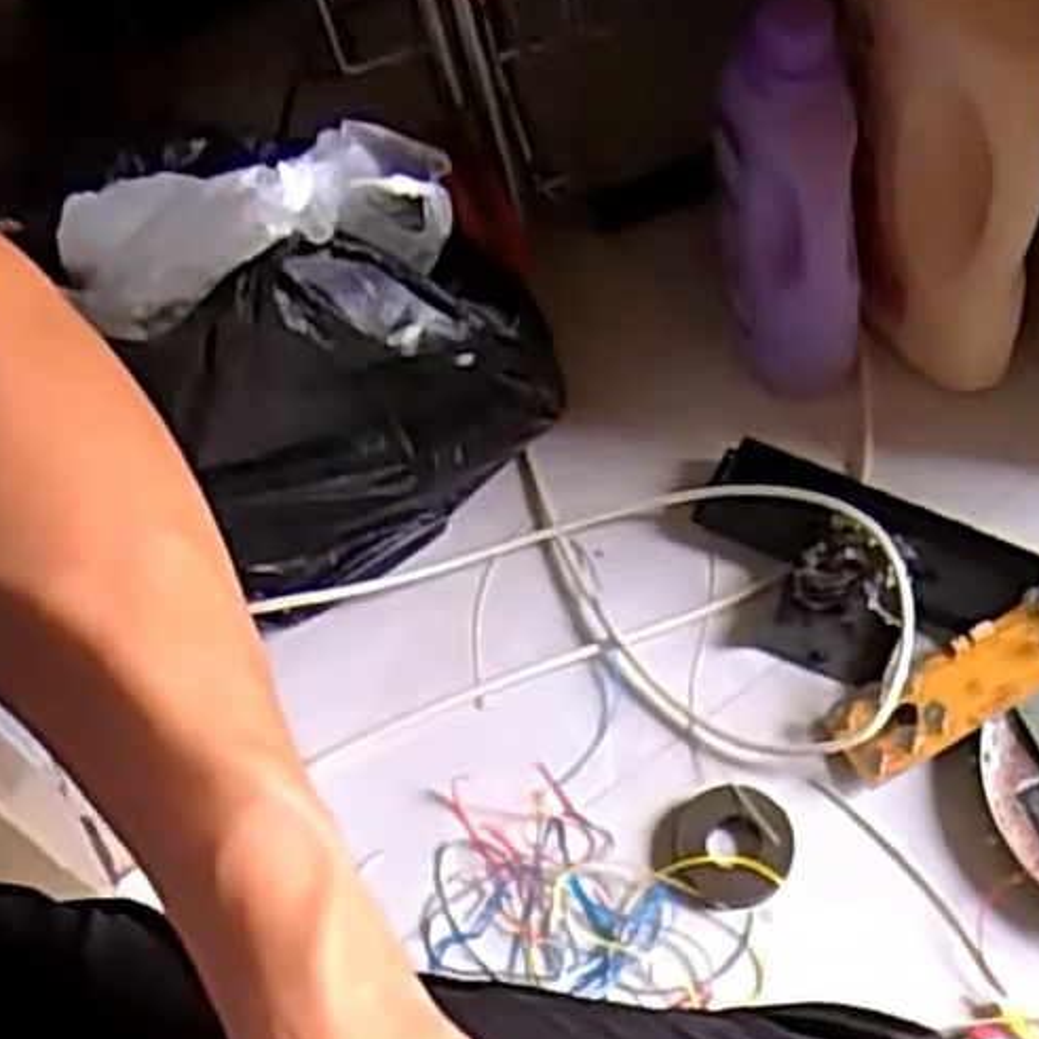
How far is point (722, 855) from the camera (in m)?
0.814
